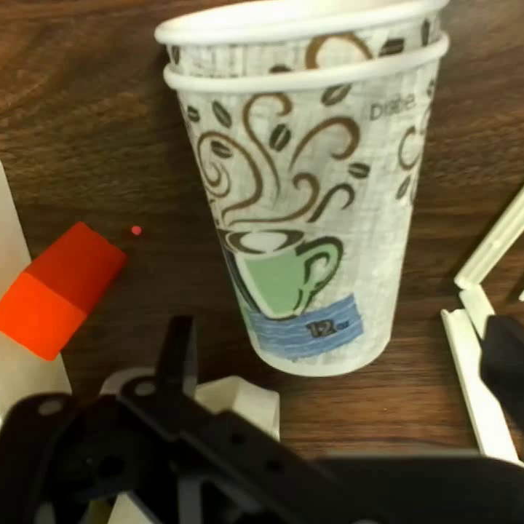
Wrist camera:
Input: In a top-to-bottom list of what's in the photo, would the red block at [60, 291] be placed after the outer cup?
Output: yes
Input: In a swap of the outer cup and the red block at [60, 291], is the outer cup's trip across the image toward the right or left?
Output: left
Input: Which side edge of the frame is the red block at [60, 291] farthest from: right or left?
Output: right
